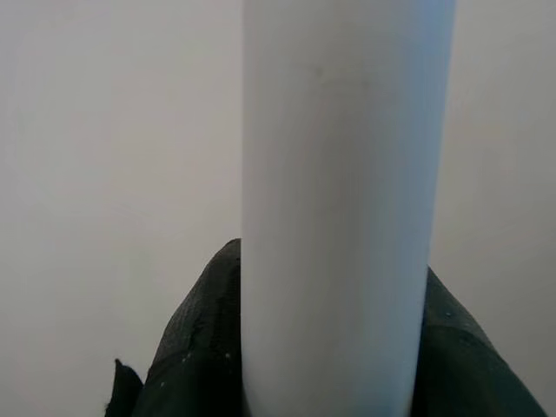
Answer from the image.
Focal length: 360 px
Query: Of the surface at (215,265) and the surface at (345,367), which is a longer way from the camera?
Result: the surface at (215,265)
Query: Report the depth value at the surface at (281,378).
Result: 2.3 inches
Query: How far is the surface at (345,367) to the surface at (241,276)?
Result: 0.9 inches
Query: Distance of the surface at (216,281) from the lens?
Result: 2.9 inches
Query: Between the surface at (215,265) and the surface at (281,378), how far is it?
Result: 1.2 inches
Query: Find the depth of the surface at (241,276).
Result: 2.5 inches
